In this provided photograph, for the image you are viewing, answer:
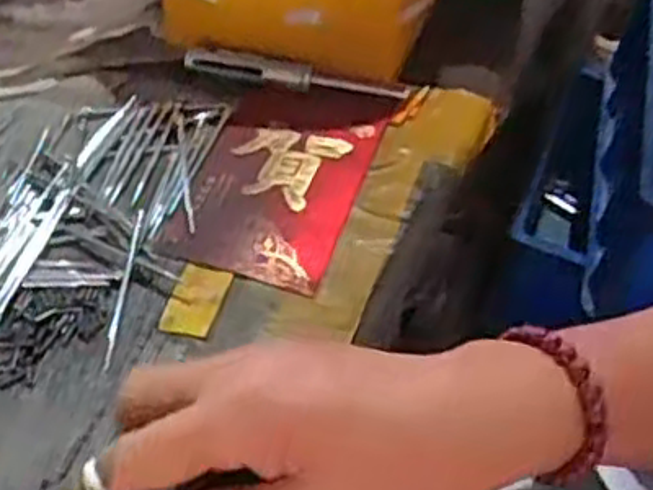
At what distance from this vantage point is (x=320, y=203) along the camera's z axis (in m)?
0.518

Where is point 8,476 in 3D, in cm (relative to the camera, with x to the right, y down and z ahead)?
(-13.4, 9.8, 39.1)

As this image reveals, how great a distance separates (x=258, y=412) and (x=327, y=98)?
30.0 cm

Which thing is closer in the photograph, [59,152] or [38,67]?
[59,152]

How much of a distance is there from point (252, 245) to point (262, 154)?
2.90 inches

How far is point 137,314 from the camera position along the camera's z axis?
456mm

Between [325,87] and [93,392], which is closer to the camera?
[93,392]

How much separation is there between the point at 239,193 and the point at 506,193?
0.829 metres

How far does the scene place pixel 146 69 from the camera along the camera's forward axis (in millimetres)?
594

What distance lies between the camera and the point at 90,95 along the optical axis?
1.870 ft

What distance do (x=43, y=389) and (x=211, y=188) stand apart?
0.154 meters

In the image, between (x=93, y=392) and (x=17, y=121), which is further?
(x=17, y=121)

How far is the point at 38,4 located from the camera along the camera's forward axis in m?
0.630

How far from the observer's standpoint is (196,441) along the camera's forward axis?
323mm

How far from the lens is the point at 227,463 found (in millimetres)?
323

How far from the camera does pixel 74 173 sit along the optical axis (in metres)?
0.515

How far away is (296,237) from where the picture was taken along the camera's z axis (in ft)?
1.640

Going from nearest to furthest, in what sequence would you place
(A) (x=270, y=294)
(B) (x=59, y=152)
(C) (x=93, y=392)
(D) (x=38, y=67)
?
(C) (x=93, y=392) < (A) (x=270, y=294) < (B) (x=59, y=152) < (D) (x=38, y=67)

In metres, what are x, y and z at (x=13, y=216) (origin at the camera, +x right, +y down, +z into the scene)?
(-0.162, -0.015, 0.478)

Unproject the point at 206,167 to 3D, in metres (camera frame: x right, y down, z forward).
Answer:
(-0.068, -0.044, 0.529)

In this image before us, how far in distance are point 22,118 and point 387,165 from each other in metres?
0.217

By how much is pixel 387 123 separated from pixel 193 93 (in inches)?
4.75

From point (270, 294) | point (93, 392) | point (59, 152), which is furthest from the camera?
point (59, 152)
